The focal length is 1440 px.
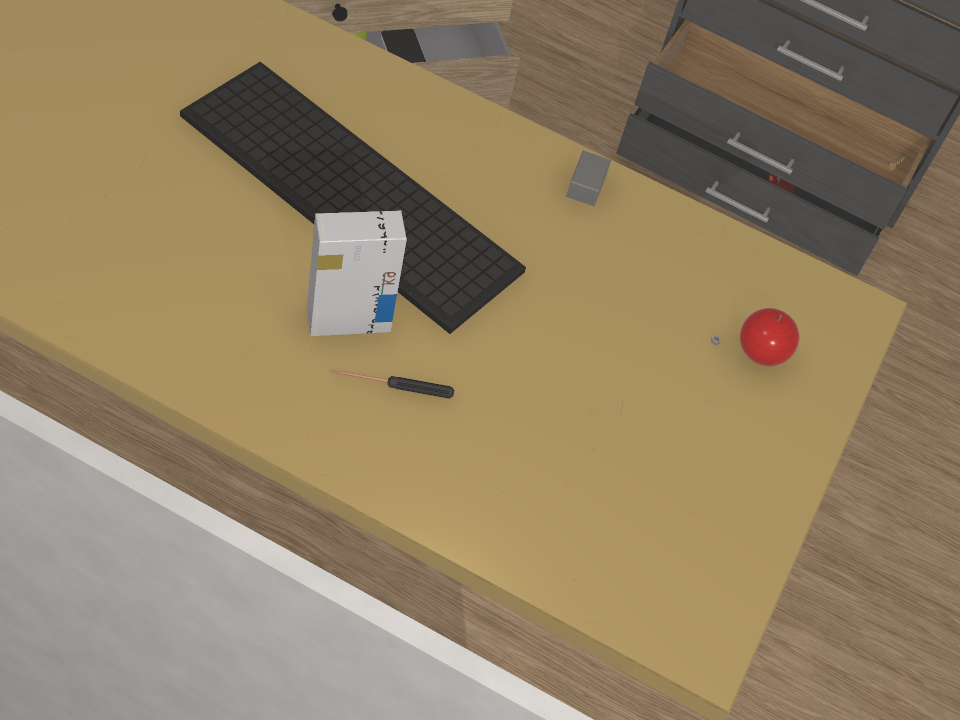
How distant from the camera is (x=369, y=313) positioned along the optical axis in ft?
5.08

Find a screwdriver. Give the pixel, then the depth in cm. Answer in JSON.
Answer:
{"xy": [409, 385], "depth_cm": 153.1}

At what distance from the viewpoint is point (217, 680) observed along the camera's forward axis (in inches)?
55.98

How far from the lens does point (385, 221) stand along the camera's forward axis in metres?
1.46

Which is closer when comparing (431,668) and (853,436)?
(431,668)

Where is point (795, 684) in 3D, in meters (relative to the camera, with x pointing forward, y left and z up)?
(2.374, -0.519, -0.533)

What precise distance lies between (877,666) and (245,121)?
1.42 m

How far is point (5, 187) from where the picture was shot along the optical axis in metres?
1.62

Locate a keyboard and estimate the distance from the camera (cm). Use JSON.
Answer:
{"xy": [353, 181], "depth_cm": 168.0}

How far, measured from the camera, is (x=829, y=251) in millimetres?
2895

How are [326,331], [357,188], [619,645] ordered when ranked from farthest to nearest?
[357,188] > [326,331] > [619,645]

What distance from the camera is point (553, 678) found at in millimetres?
2315

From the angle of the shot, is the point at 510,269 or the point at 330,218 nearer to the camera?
the point at 330,218

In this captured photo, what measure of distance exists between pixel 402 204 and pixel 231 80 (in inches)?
10.82

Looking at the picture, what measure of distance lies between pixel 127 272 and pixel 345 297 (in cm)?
25.2

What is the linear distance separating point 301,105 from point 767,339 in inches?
24.39

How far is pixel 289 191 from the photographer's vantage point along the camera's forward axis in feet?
5.44

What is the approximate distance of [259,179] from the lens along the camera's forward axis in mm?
1676

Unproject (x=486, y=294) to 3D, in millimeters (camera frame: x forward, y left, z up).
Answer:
(1616, -7, 73)
